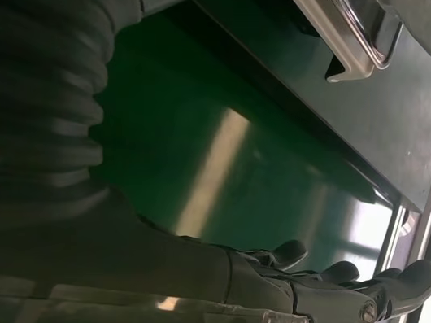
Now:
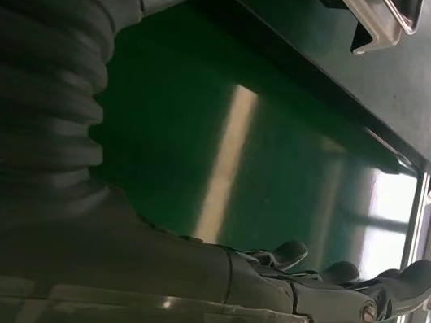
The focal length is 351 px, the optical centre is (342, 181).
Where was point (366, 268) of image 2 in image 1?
hidden
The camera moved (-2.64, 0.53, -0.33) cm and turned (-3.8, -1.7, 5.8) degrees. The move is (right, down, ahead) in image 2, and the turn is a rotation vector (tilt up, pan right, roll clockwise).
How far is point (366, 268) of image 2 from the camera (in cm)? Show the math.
In image 1: hidden, so can't triangulate
Estimated depth ≈ 58.1 cm
